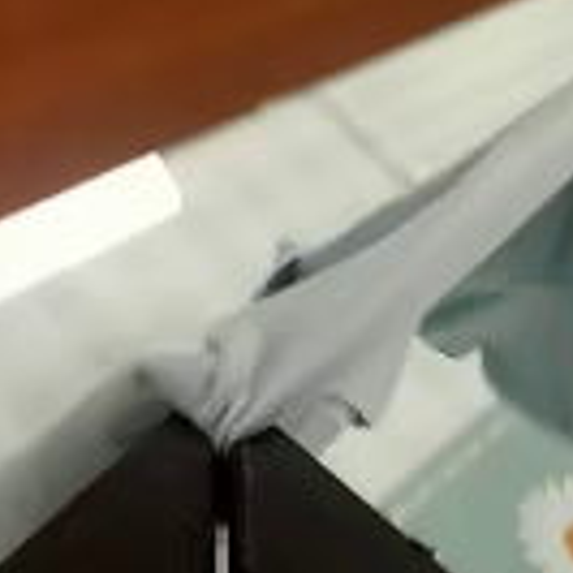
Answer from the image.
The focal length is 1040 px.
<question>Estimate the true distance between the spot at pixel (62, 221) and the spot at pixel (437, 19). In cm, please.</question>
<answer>67.5 cm</answer>
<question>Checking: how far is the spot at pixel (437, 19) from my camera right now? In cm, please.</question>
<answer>138.2 cm</answer>
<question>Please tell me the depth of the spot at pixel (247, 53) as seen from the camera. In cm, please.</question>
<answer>121.2 cm</answer>
